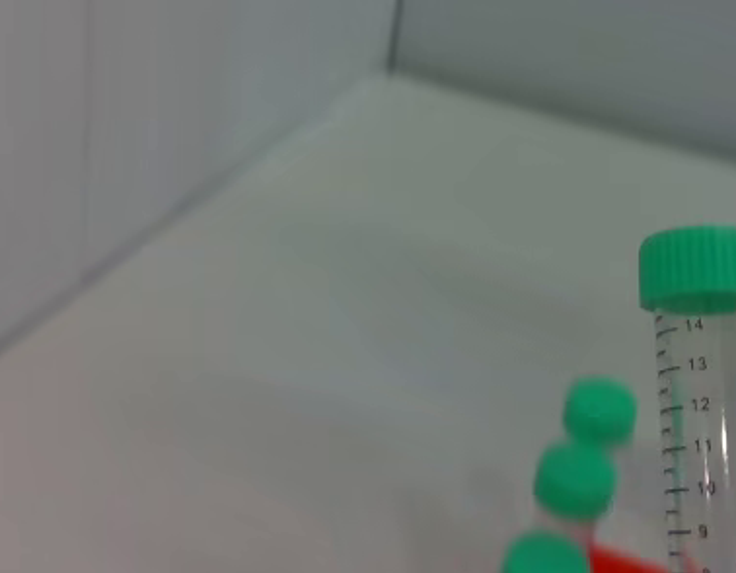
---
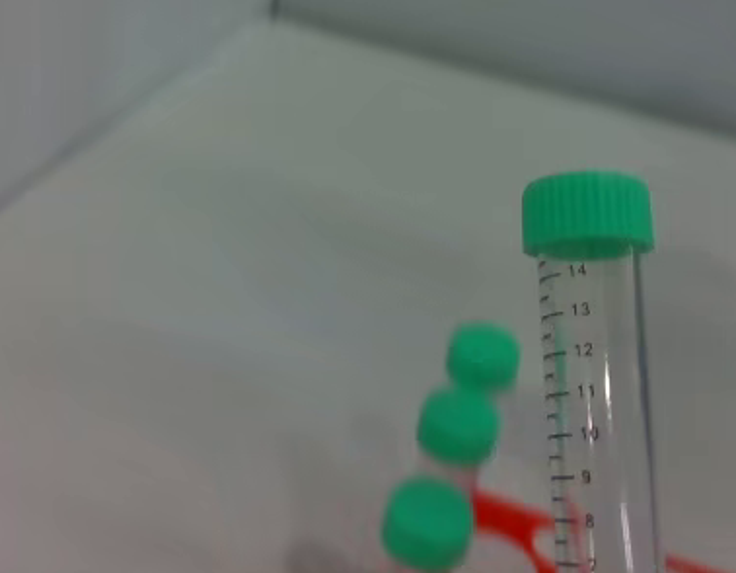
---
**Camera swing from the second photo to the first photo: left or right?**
left

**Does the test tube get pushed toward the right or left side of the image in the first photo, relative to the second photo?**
right

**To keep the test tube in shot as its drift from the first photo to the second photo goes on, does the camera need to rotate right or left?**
left

